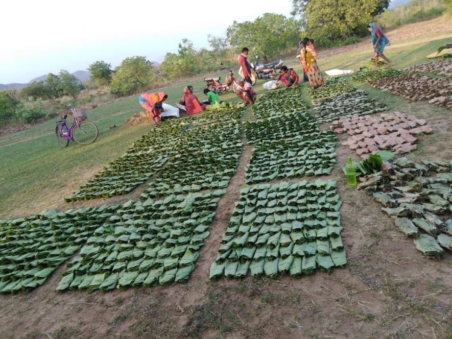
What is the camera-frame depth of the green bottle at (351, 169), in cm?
374.0
